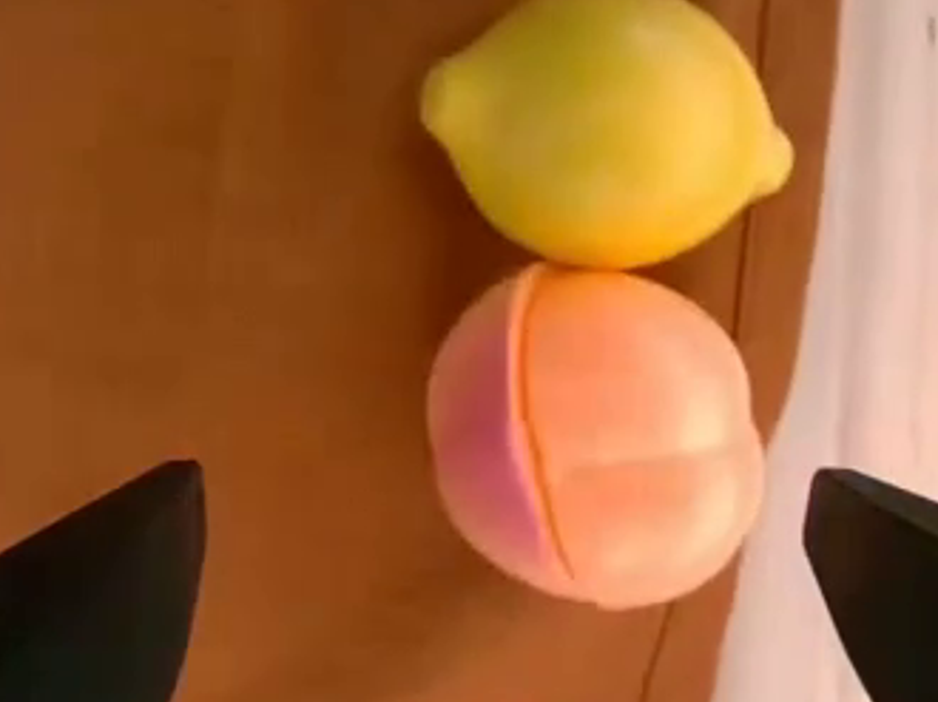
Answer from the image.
For the peach-coloured fruit, the width is 5.3 cm.
From where the picture was taken, the peach-coloured fruit is about 13.4 cm away.
